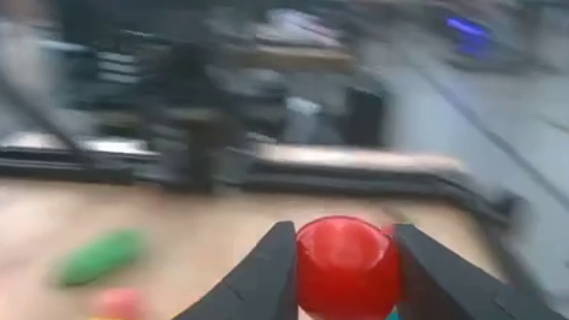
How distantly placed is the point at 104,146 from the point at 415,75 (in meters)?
4.57

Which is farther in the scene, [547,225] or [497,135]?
[497,135]

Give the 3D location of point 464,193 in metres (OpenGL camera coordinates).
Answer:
(0.237, -0.044, -0.593)

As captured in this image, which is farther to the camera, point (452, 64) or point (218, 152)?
point (452, 64)

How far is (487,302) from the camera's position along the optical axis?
6.8 cm

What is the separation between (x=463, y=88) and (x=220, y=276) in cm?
471.1

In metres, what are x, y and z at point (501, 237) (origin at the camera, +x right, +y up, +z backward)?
(0.238, -0.084, -0.492)

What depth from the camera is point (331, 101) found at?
2537mm

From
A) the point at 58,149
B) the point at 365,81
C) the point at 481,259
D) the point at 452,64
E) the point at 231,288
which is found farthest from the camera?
the point at 452,64

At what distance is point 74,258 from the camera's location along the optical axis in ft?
1.43

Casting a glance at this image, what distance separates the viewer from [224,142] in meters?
0.61

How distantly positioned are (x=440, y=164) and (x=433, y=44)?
4.37 m

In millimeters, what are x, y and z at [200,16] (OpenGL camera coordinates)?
(-86, 147, -484)

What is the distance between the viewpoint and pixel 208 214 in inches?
22.55

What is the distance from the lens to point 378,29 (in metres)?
4.59

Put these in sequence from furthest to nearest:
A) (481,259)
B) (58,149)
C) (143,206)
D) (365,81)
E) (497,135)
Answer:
(497,135) > (365,81) > (58,149) > (143,206) > (481,259)

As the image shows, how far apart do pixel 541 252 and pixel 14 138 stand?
6.746 ft

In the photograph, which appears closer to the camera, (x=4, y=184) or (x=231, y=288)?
(x=231, y=288)

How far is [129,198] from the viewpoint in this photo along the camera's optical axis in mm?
608

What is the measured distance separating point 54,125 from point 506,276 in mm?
580

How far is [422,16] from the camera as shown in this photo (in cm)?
459.2

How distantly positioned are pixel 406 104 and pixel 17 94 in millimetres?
4153

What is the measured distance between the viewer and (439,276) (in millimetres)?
78
